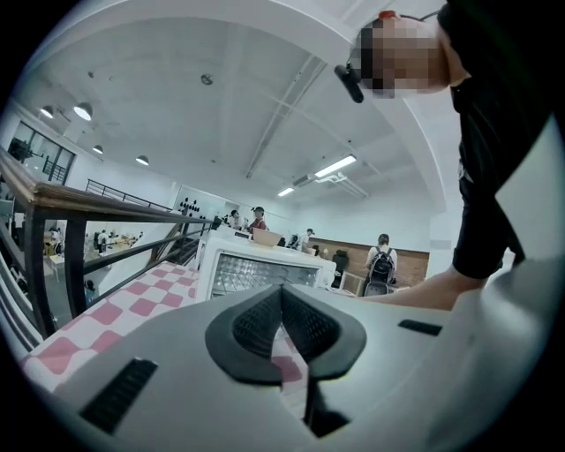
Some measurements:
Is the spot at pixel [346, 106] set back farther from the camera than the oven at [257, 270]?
yes

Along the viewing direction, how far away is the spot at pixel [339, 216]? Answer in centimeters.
418.9 centimeters

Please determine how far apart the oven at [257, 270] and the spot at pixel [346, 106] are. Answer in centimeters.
284.7 centimeters

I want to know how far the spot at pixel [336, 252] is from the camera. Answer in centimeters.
382.4 centimeters

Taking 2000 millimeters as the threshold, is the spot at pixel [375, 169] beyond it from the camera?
yes

